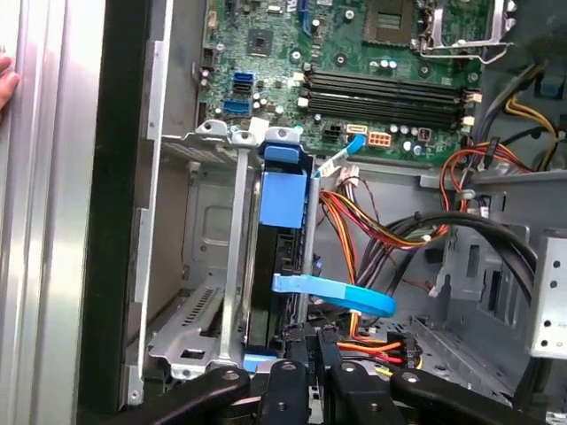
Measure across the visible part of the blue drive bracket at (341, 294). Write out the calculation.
Real size ≈ 6.4 cm
Opposite edges: (273, 278), (395, 308)
Size in the image = √((395 - 273)² + (308 - 278)²) = 126 px
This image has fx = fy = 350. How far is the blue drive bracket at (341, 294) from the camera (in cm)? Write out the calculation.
Distance from the camera = focal length × real size / size in the image = 350 × 6.4 / 126 = 17.8 cm
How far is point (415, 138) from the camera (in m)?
0.31
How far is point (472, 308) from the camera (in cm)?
28.8
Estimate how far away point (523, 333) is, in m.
0.23
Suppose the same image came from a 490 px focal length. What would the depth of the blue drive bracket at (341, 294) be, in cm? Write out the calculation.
Distance from the camera = focal length × real size / size in the image = 490 × 6.4 / 126 = 24.9 cm
